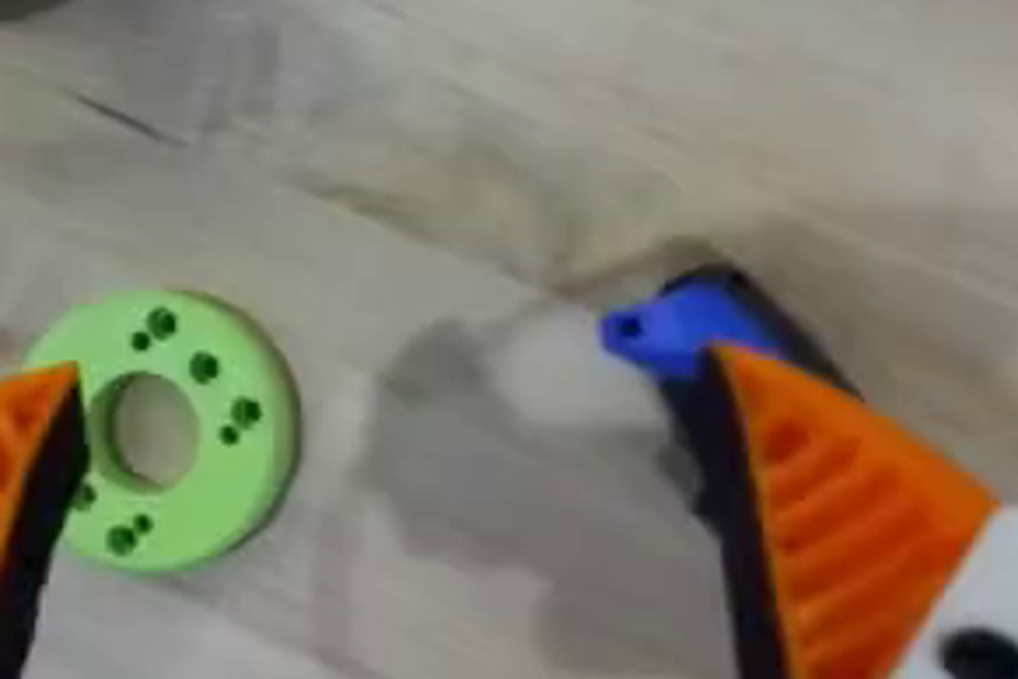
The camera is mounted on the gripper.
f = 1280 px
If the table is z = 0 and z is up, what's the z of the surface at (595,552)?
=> 0.000 m
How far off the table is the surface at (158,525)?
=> 0.021 m
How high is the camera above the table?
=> 0.396 m
